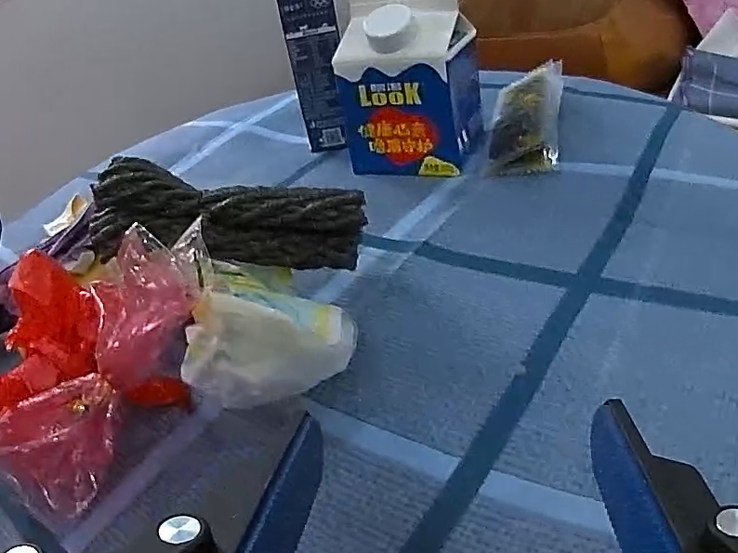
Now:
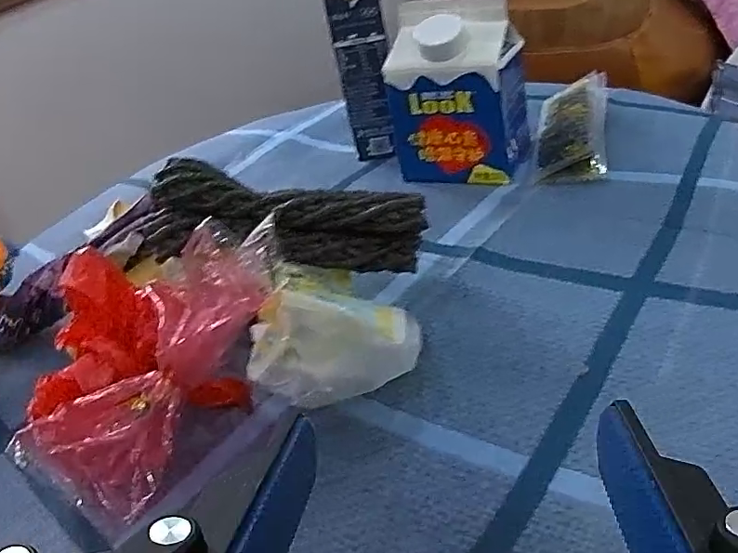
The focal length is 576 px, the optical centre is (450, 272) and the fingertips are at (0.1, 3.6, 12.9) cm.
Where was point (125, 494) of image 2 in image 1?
[70, 494]
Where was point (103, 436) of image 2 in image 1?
[47, 437]
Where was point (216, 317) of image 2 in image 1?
[149, 320]
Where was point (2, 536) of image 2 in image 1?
out of view
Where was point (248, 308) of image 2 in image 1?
[179, 311]
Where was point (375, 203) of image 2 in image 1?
[313, 200]
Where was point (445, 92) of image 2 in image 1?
[394, 84]
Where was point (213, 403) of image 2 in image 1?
[153, 403]
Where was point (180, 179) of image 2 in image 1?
[121, 179]
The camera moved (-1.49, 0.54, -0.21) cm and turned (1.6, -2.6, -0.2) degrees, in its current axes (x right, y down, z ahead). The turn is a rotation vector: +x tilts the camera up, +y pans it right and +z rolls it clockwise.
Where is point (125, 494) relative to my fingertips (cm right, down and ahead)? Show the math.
In image 1: (70, 494)
Lens distortion: too large to triangulate
Depth by eye ≈ 16.4 cm
Right of the camera ≈ -11.1 cm
Down from the camera ≈ 7.6 cm
From the fingertips = (right, down, depth) − fingertips = (-11.1, 7.6, 16.4) − (0.1, 3.6, 12.9) = (-11.2, 4.0, 3.5) cm
Is that point where the fingertips would close? no
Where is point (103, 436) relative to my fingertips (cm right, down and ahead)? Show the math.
In image 1: (47, 437)
Lens distortion: too large to triangulate
Depth by eye ≈ 16.2 cm
Right of the camera ≈ -11.6 cm
Down from the camera ≈ 5.5 cm
From the fingertips = (right, down, depth) − fingertips = (-11.6, 5.5, 16.2) − (0.1, 3.6, 12.9) = (-11.7, 1.9, 3.3) cm
Is that point where the fingertips would close? no
